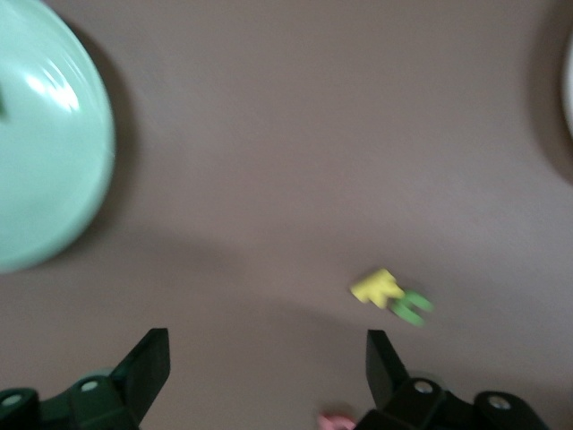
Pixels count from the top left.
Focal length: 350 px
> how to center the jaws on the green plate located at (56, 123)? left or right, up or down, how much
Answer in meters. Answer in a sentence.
Go 0.162 m left and 0.125 m up.
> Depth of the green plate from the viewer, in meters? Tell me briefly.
Approximately 0.255 m.
